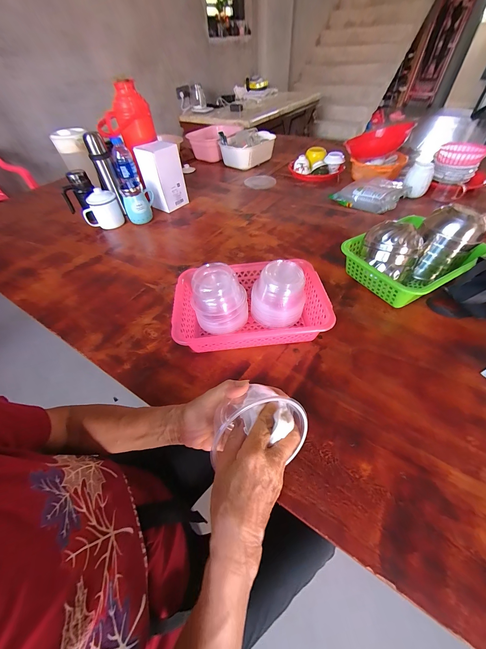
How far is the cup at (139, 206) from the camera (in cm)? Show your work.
Endpoints: (137, 188), (137, 225)
True size ≈ 13.4 cm
Size in the image = 225 - 188 = 37 px
Focal length ≈ 240 px
Distance = focal length · true size / size in the image = 240 · 13.4 / 37 = 86.9 cm
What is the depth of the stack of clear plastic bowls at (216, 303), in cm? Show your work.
Endpoints: (219, 262), (219, 334)
True size ≈ 15.4 cm
Size in the image = 334 - 262 = 72 px
Distance = focal length · true size / size in the image = 240 · 15.4 / 72 = 51.3 cm
